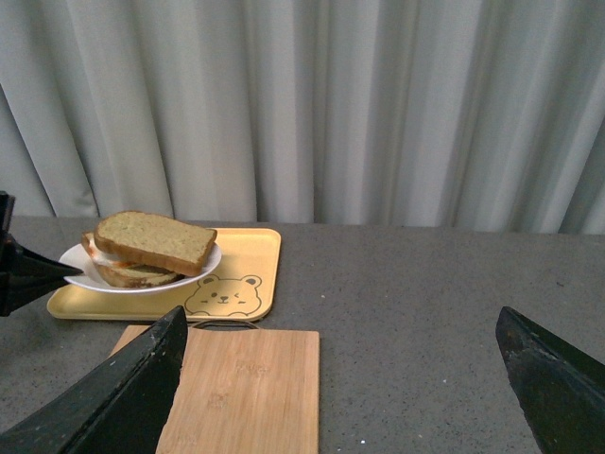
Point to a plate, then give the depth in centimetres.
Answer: 97,282, 47.8cm
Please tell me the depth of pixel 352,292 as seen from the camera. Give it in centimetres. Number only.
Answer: 54.7
